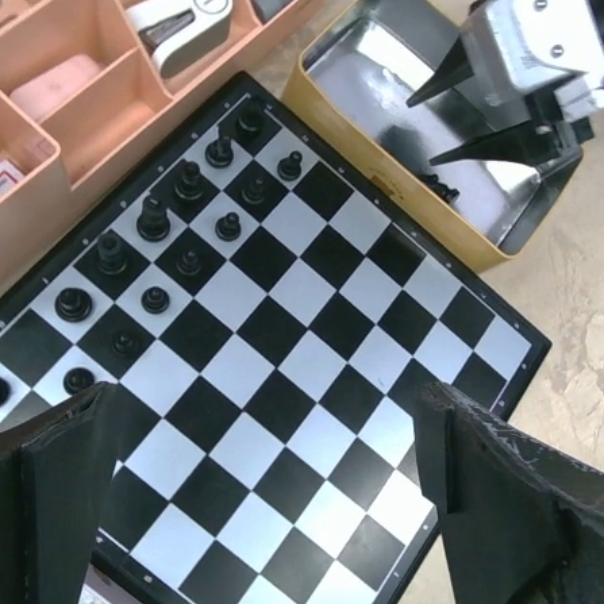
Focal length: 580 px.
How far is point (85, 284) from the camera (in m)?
0.325
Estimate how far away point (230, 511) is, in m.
0.321
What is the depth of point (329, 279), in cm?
36.7
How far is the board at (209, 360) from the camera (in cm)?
33.9
